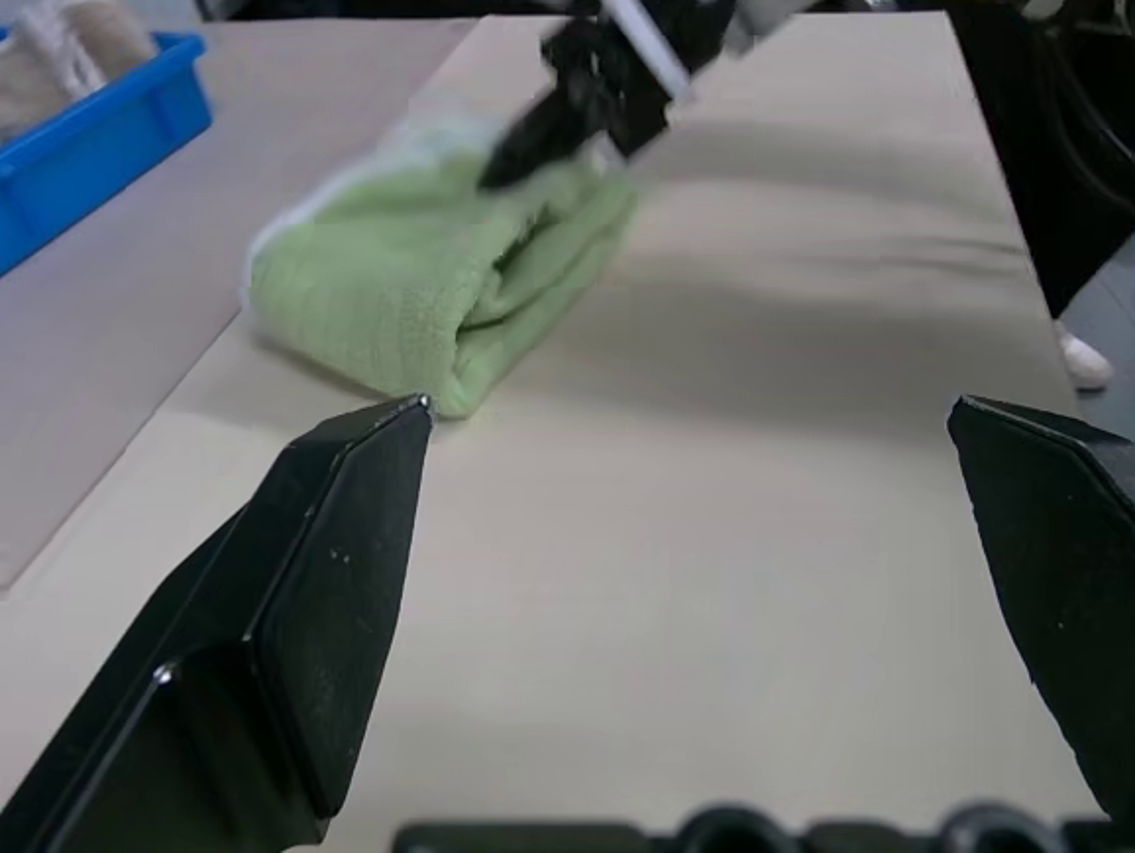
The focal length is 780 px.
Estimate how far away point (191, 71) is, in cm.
52.0
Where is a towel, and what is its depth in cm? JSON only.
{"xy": [423, 272], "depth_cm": 30.5}
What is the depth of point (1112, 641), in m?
0.070
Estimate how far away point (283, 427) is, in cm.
31.7
